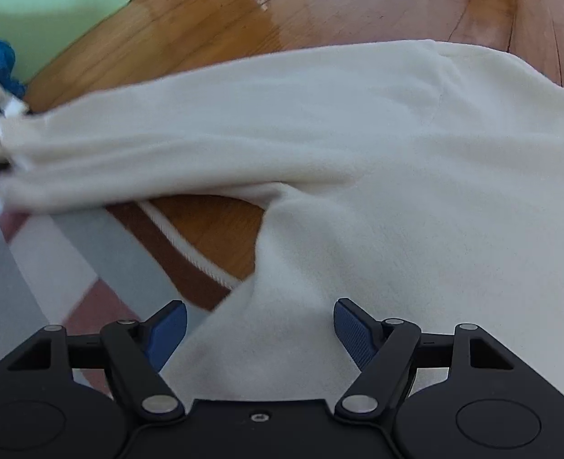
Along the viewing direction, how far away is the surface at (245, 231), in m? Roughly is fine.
~0.20 metres.
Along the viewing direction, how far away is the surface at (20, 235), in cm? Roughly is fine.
~25 centimetres.
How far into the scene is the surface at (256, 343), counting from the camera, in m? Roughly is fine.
~0.15 metres.
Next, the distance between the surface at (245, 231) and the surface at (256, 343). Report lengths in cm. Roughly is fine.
~7 centimetres.
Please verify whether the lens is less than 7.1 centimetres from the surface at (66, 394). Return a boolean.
True
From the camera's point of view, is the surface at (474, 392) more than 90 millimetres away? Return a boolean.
False
